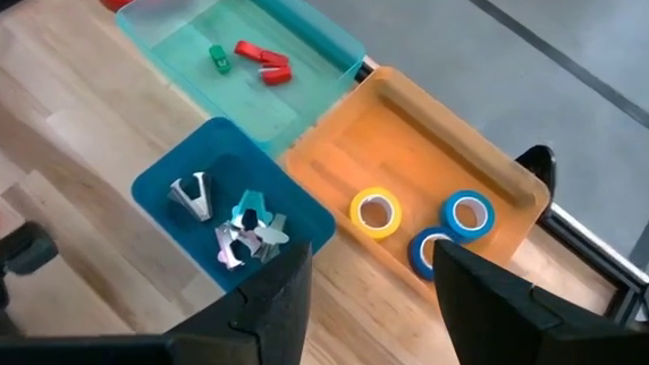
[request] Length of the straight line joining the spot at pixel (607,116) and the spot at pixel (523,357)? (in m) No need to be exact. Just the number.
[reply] 1.95
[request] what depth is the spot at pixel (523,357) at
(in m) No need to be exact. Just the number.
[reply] 0.06
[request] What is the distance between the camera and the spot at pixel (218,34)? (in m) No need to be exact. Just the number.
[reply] 0.53
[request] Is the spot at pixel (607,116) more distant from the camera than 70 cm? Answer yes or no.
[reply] yes
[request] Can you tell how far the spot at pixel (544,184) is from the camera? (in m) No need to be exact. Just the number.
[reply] 0.41
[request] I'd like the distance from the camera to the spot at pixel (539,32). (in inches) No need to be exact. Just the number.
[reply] 67
